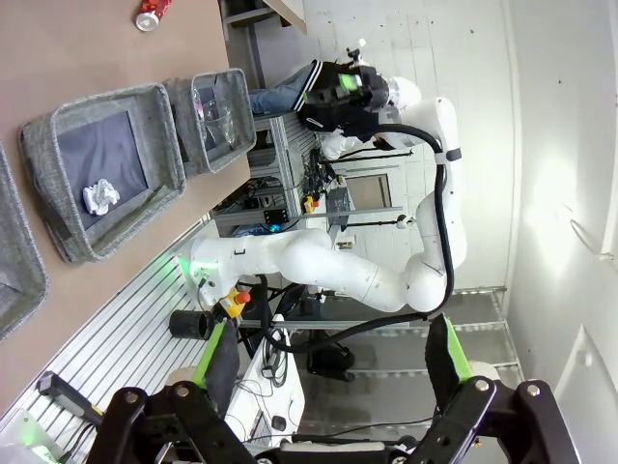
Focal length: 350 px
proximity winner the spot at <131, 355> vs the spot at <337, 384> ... The spot at <131, 355>
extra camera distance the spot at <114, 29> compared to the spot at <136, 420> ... 0.42 m
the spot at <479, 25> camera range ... 2.61 m
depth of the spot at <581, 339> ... 1.90 m
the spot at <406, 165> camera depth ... 3.40 m
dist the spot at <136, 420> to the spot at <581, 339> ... 2.78 m
